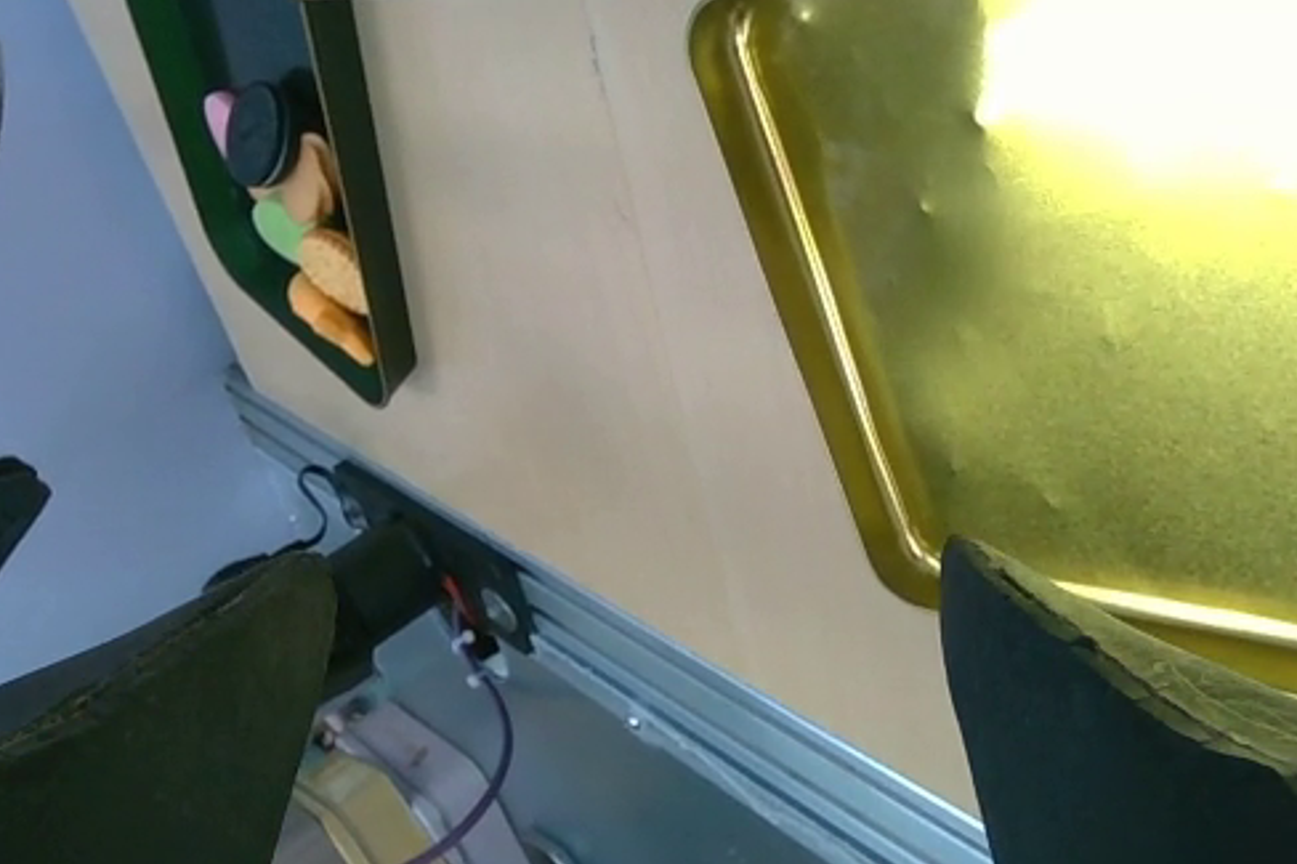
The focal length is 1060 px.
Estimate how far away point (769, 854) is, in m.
0.508
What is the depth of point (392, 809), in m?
0.829
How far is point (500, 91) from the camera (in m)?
0.348
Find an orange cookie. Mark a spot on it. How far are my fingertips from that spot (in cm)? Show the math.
Where the fingertips would meet: at (632, 566), depth ≈ 14.9 cm
Orange cookie: at (330, 323), depth ≈ 49.4 cm
Forward = object depth − fingertip depth = 49.4 − 14.9 = 34.5 cm
Right of the fingertips ≈ -15.4 cm
Down from the fingertips ≈ -7.0 cm
Straight-line distance = √(forward² + right² + down²) = √(34.5² + (-15.4)² + (-7.0)²) = 38.4 cm
